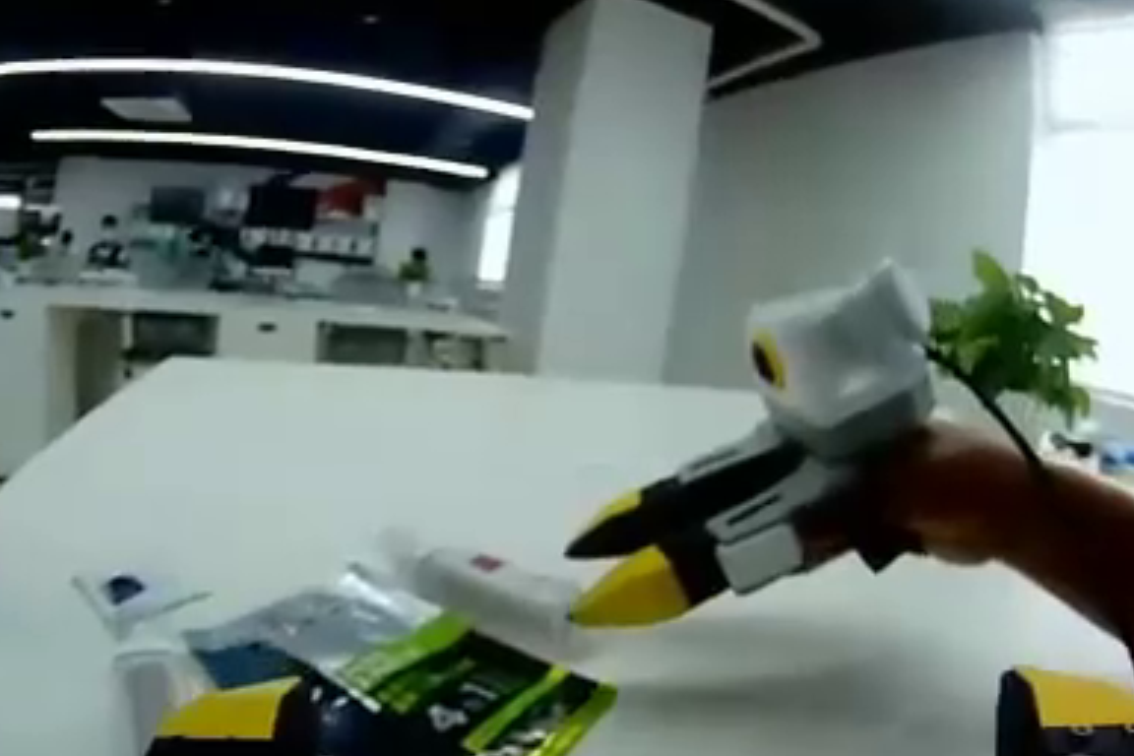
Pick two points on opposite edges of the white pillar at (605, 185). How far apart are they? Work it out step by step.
Real span ~ 89.2 cm
Opposite edges: (523, 173), (690, 198)
Apparent span = sqrt((690 - 523)**2 + (198 - 173)**2) = 169 px
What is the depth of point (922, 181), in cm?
277.8
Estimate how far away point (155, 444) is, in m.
0.424
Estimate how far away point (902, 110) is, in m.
2.868
